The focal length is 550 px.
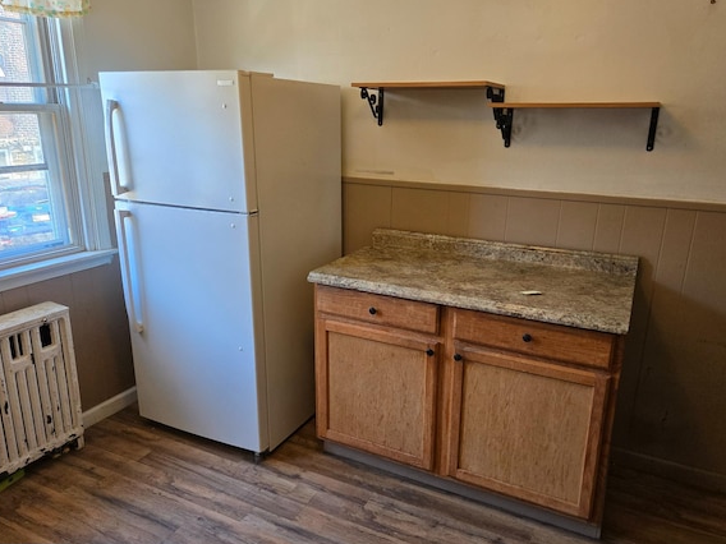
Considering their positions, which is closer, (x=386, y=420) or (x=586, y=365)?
(x=586, y=365)

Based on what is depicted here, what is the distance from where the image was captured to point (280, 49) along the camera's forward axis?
8.73 ft

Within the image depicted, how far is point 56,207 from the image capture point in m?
2.47

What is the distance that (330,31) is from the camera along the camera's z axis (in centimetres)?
251

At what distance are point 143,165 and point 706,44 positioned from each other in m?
2.13

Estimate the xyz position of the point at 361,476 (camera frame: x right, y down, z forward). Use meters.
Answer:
(-0.01, 0.85, 2.28)

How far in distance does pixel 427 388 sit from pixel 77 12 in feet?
6.67

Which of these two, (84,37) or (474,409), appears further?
(84,37)

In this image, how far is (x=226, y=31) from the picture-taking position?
2.79 metres

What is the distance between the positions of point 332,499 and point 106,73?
6.29 ft

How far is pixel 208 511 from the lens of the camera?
6.83 feet

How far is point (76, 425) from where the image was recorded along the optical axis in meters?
2.41

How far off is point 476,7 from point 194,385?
1.98 meters

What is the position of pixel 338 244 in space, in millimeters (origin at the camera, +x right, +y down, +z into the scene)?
(-120, -133, 2665)

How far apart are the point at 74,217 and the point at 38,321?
547mm

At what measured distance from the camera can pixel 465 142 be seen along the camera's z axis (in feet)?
7.61

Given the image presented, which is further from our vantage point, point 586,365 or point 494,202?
point 494,202

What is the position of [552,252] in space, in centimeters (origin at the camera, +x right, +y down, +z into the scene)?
(78, -8, 222)

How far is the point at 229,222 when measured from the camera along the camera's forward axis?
2.11 m

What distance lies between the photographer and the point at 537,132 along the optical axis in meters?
2.18

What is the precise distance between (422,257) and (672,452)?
4.31 ft
